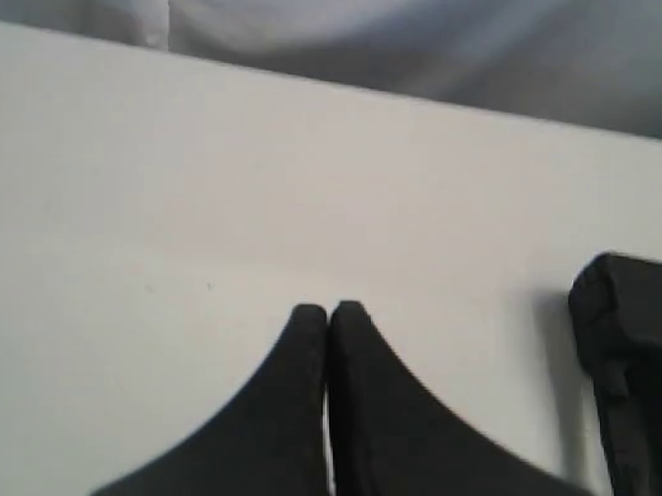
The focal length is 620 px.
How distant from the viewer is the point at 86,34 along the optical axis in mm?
824

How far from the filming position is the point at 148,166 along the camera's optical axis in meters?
0.531

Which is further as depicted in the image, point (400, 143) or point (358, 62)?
point (358, 62)

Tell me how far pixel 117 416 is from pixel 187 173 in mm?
221

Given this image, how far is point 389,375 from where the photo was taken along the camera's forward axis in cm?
9.0

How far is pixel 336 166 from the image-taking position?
0.564 meters

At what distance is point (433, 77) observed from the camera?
33.67 inches

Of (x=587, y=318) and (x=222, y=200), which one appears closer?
(x=587, y=318)

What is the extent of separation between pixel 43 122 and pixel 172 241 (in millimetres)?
186

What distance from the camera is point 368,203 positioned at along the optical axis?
1.766 feet

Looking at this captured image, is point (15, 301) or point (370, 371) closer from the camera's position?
point (370, 371)

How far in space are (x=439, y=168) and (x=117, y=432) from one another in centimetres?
35.5

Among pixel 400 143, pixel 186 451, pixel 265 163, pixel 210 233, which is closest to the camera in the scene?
pixel 186 451

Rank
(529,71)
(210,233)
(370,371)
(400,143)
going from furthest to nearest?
(529,71) → (400,143) → (210,233) → (370,371)

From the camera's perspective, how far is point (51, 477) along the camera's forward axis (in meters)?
0.358

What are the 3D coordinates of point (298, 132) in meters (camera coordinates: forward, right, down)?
(0.590, -0.032, -0.111)

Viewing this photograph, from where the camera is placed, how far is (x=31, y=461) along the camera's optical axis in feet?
1.189

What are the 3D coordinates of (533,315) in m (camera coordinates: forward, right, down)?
(0.480, 0.153, 0.051)

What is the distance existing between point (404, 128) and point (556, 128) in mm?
165

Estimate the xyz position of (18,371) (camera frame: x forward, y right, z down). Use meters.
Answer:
(0.396, -0.195, 0.076)

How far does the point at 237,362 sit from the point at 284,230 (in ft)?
0.408

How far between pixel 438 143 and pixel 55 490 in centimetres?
43.1

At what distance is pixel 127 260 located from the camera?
0.463 m
